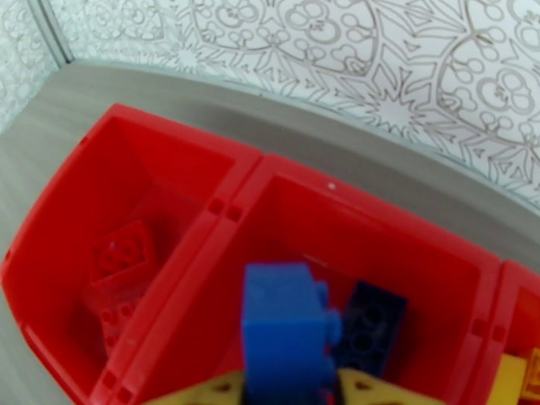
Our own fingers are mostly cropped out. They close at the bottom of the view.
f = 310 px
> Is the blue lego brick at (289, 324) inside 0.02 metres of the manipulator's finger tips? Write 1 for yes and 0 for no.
0
